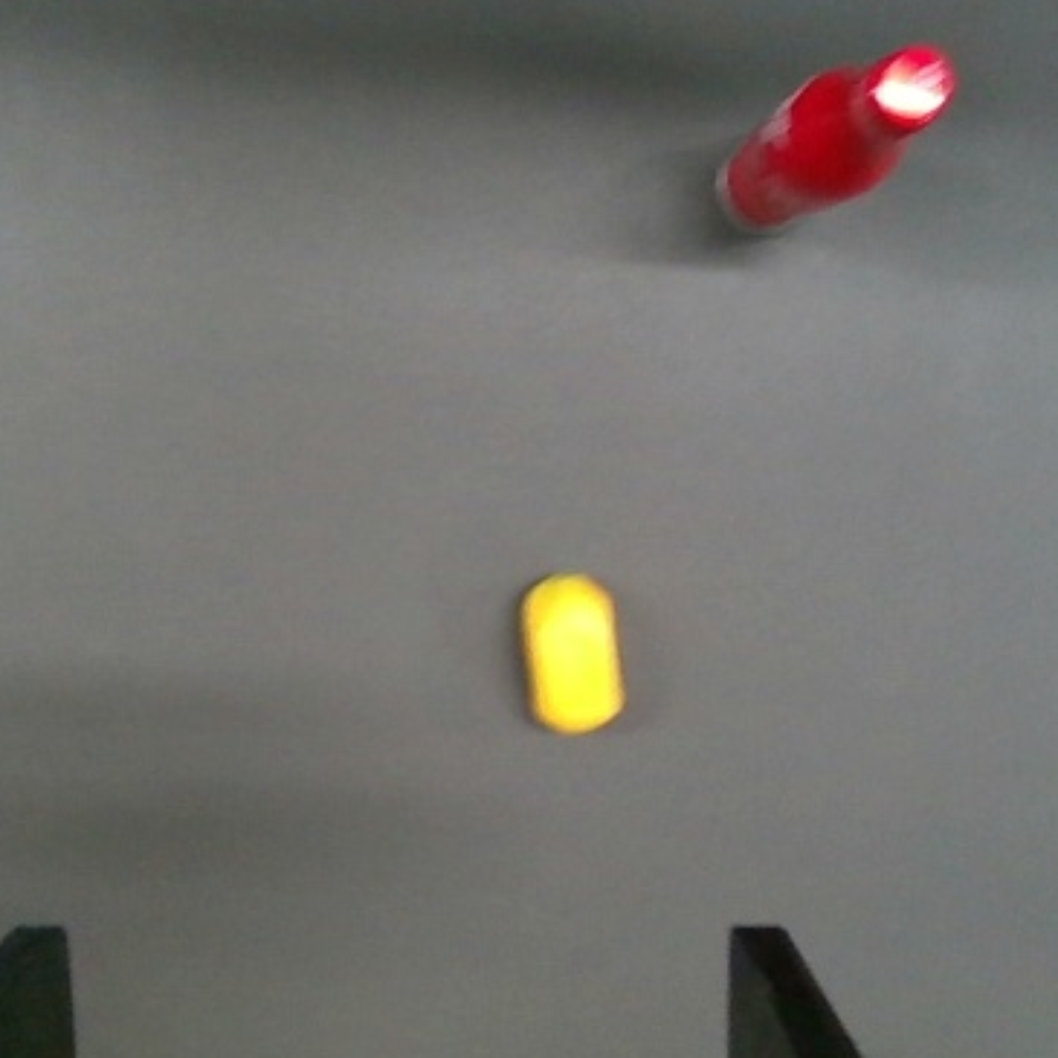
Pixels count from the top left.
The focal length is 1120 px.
Give me the width of the lemon, please.
To fit around the lemon, the fingers should spread 5.1 centimetres.

How long is the lemon in reality?
The longest side of the lemon is approximately 8.2 centimetres.

Is the coke bottle or is the lemon the farther one from the camera?
Between the coke bottle and the lemon, the more distant from the lens is the lemon.

